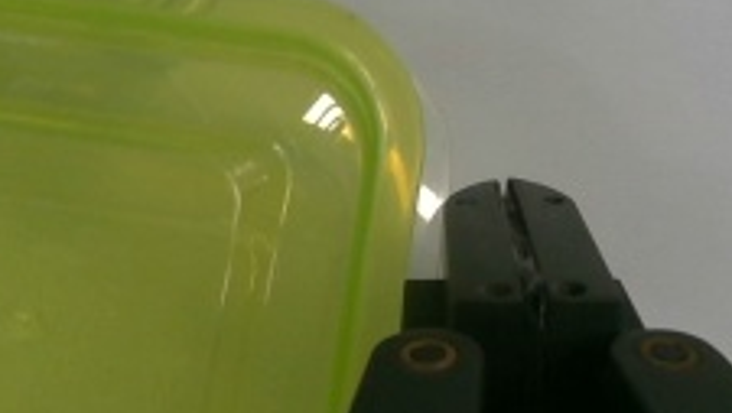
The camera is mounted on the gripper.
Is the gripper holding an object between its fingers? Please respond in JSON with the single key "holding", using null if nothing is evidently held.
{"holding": null}
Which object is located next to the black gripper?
A translucent green plastic container is located next to the gripper, to its left.
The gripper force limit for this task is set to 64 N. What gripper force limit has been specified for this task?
64 N
Between the container at x=50, y=284 and pixel x=535, y=404, which is at greater depth?
The container at x=50, y=284
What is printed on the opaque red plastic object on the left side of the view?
The plastic object on the left is not opaque red; it is a translucent yellowish green, and no print is visible on it.
